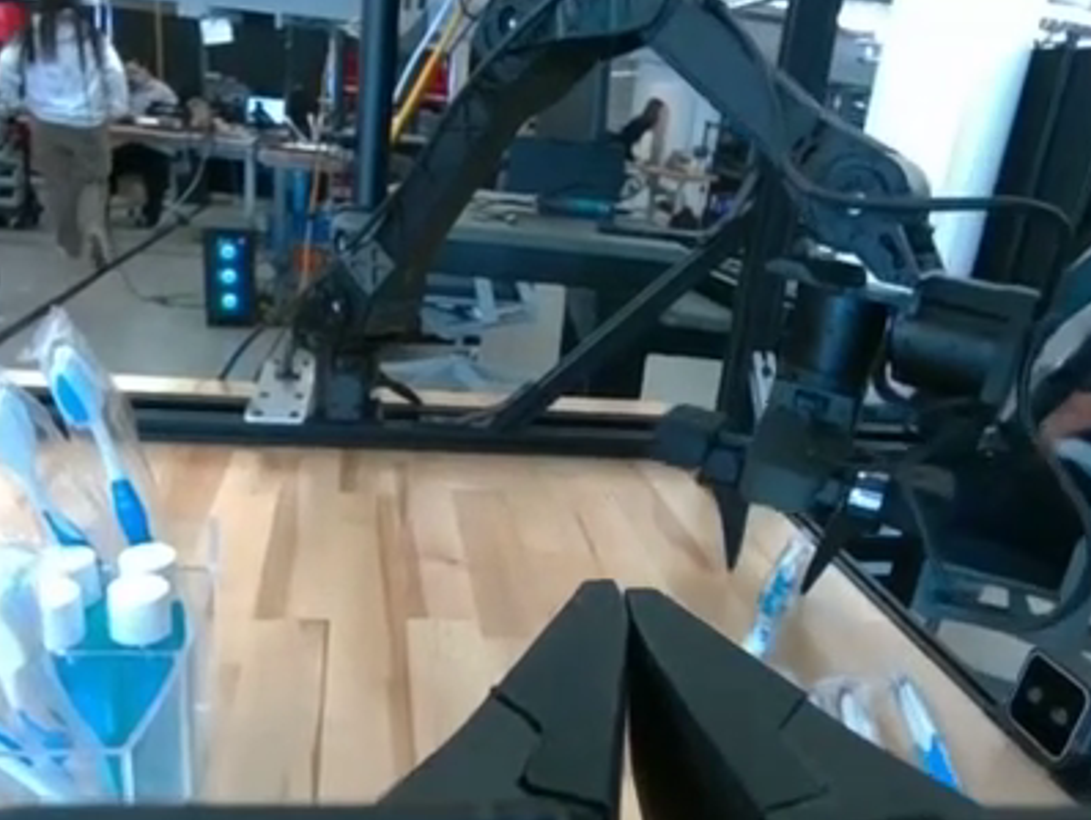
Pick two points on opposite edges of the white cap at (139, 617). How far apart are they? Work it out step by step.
Physical size: about 2.7 cm
Edges: (139, 577), (139, 645)
Apparent size = 645 - 577 = 68 px
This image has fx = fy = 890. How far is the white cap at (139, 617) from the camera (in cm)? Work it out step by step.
Distance from the camera = focal length * physical size / apparent size = 890 * 2.7 / 68 = 35.3 cm
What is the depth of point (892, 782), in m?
0.06
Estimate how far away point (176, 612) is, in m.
0.37
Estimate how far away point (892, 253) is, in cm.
46.6
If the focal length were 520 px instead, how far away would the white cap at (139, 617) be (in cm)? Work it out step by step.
Distance from the camera = focal length * physical size / apparent size = 520 * 2.7 / 68 = 20.6 cm
